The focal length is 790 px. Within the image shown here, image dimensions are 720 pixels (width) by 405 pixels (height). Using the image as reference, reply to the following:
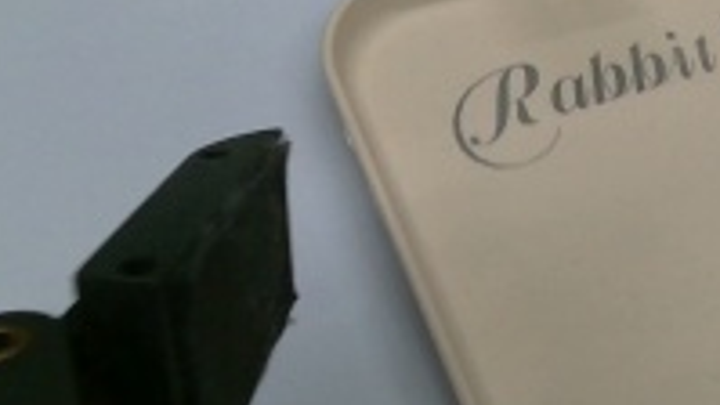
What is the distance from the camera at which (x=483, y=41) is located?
0.744 ft

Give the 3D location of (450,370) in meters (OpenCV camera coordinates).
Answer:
(0.020, 0.036, 0.169)

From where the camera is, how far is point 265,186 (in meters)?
0.097

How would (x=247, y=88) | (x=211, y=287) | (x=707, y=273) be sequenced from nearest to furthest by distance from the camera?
(x=211, y=287), (x=707, y=273), (x=247, y=88)

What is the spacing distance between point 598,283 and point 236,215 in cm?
12.5

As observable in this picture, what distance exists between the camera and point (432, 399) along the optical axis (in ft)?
0.585

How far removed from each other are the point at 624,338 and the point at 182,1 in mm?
158

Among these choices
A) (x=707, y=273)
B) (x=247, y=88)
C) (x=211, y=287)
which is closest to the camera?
(x=211, y=287)

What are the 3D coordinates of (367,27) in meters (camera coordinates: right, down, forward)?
(0.003, -0.050, 0.226)

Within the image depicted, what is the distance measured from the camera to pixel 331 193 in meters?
0.206

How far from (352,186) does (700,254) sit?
91 mm

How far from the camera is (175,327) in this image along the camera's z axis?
0.076 m

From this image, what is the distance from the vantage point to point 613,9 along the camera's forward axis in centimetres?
23.2

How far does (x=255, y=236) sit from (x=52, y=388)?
0.030 metres

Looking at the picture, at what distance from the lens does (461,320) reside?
7.23 inches

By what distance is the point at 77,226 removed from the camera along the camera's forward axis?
20.3 cm

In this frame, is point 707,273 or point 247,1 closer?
point 707,273

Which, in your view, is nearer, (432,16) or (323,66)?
(323,66)

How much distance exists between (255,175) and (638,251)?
12.8cm

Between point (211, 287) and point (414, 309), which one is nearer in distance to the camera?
point (211, 287)

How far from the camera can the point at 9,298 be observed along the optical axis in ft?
0.636

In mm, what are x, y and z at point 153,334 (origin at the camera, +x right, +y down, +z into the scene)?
(-18, 12, 75)
